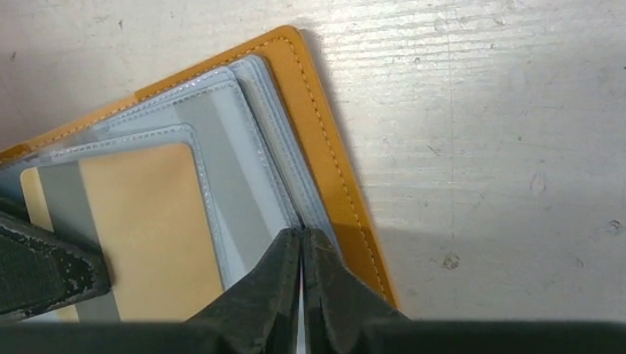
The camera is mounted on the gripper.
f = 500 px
distance from camera to the tan credit card located at <151, 228>? Don't use digits.
Answer:
sixteen centimetres
So how far away from us is point <533, 65> in this picture? Don't use digits.
Answer:
thirteen centimetres
Point <580, 86> — depth? Don't use digits.
Answer:
thirteen centimetres
Along the viewing direction, how far away is point <333, 54>? Don't use digits.
Answer:
fifteen centimetres
which of point <117, 190> and point <14, 26> does the camera see from farther away
Answer:
point <14, 26>
Point <570, 309>: more than 10 centimetres from the lens or not?
Answer:
yes
Is point <460, 213> nearer than 7 centimetres to the camera or not?
Answer:
no
Work out how far the tan credit card located at <151, 228> is from point <580, 86>. Don't use digits.
Answer:
thirteen centimetres
